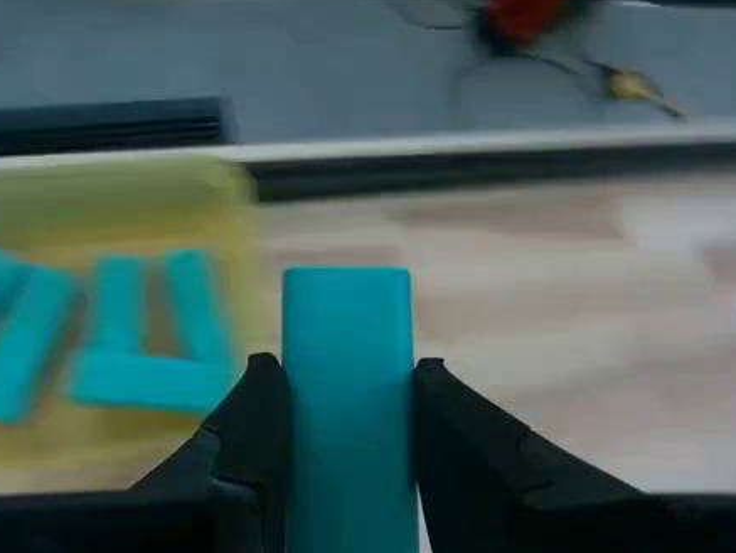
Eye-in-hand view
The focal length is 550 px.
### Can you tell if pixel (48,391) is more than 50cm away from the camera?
no

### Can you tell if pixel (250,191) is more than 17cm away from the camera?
yes

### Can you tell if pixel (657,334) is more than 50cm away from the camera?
no

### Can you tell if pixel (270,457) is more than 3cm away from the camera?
yes

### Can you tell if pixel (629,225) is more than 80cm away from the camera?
no

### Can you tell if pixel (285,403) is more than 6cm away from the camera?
yes

